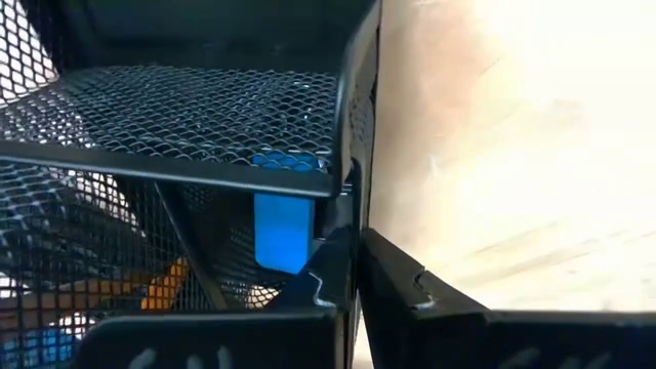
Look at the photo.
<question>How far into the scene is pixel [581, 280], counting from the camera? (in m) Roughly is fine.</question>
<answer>0.13 m.</answer>
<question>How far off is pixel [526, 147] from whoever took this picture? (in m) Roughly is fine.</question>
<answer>0.10 m.</answer>
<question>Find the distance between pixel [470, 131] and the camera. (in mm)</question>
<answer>104 mm.</answer>
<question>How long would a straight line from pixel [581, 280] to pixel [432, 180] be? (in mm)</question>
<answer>79 mm.</answer>
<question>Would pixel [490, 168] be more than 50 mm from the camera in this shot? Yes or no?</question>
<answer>Yes.</answer>
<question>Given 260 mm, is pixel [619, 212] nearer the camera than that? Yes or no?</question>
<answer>Yes.</answer>
